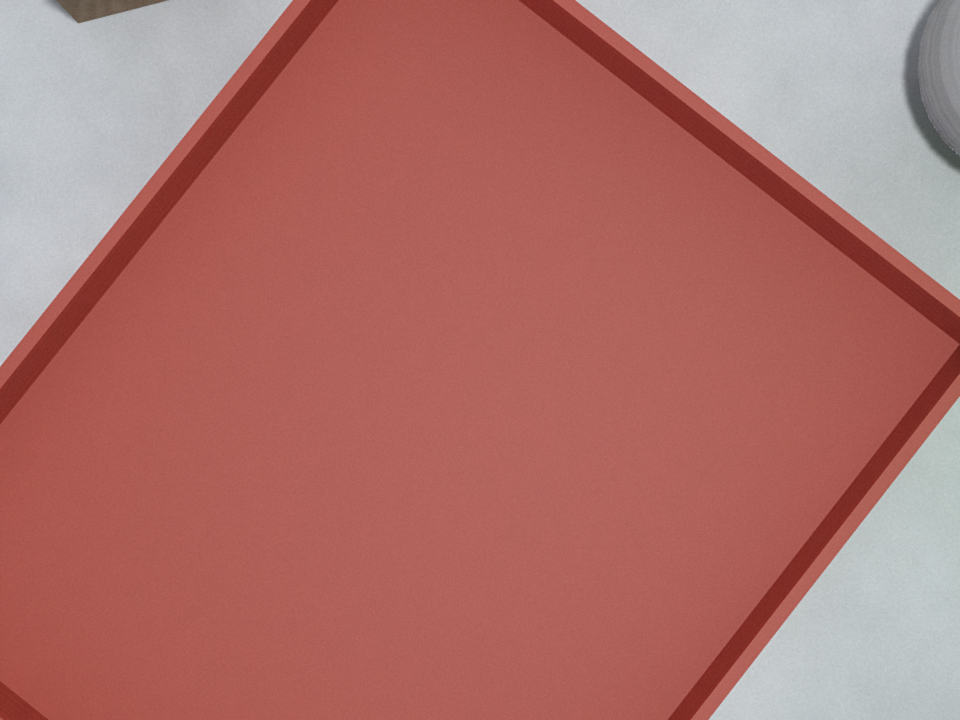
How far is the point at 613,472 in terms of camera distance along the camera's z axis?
0.486 metres

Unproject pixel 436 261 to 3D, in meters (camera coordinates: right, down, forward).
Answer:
(-0.011, -0.025, 0.489)

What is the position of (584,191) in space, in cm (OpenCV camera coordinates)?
(2.7, -4.3, 48.9)

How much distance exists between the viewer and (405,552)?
48.5 cm

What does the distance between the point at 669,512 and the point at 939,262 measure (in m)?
0.094

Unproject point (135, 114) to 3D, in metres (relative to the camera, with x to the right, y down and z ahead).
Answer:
(-0.088, -0.063, 0.494)

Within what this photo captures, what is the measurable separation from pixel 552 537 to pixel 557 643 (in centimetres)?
2.7

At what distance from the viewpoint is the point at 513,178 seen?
490 mm

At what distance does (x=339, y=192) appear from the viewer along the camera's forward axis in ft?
1.606

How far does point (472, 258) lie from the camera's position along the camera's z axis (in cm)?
48.9

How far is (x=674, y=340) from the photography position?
0.488 m

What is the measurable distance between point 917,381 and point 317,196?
159 mm

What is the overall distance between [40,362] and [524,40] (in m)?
0.147

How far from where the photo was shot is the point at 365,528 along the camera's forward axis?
0.486 metres

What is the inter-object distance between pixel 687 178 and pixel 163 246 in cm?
13.4

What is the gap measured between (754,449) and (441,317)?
8.6 cm

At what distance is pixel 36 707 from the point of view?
0.484 meters

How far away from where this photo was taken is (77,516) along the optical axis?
48.6 centimetres
